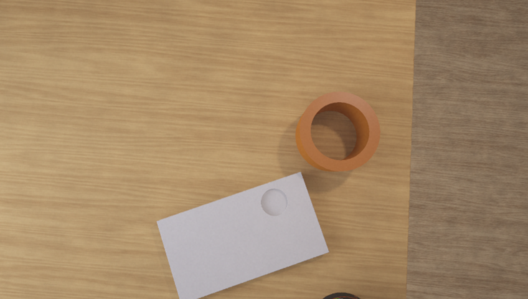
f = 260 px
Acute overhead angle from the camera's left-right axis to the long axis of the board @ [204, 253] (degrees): 19 degrees
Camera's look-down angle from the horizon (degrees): 85 degrees
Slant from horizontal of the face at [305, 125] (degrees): 0 degrees
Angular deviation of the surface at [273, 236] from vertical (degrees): 90 degrees
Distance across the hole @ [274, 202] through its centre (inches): 1.5 inches
